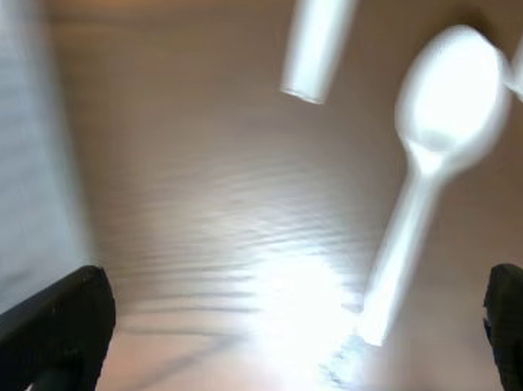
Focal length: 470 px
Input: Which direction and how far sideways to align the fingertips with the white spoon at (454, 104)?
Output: right 77 millimeters
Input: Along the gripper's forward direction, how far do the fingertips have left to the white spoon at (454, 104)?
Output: 136 millimeters
